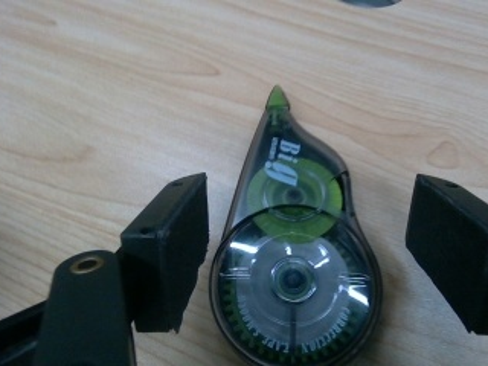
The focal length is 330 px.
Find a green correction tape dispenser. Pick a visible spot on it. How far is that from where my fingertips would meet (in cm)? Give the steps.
Where the fingertips would meet: at (301, 202), depth: about 11.2 cm
Green correction tape dispenser: at (296, 293), depth: about 9.2 cm
Forward = object depth - fingertip depth = 9.2 - 11.2 = -2.0 cm
Right of the fingertips: about -0.3 cm
Down from the fingertips: about 2.4 cm
Distance = sqrt(forward^2 + right^2 + down^2) = sqrt((-2.0)^2 + (-0.3)^2 + 2.4^2) = 3.1 cm
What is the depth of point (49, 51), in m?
0.165
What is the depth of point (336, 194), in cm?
10.7
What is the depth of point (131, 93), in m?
0.150
